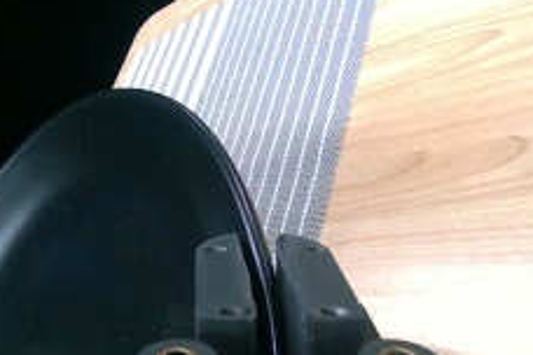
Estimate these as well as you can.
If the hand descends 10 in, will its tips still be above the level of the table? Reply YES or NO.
NO.

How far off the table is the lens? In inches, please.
7.4

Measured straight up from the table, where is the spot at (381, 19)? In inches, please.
0.0

